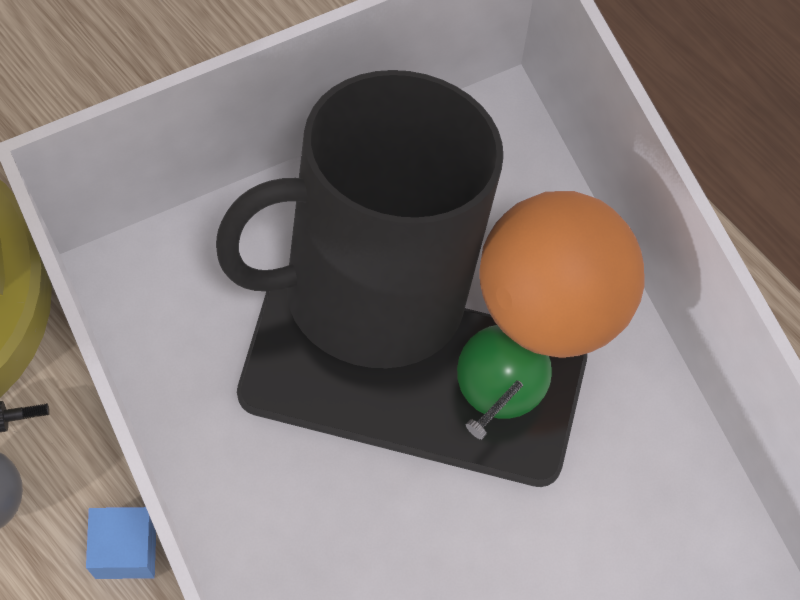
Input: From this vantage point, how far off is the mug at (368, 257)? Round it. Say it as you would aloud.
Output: Sixty-nine centimetres
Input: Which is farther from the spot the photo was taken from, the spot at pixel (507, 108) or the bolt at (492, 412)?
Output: The spot at pixel (507, 108)
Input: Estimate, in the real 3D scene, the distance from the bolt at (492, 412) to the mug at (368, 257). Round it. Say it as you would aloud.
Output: Nine centimetres
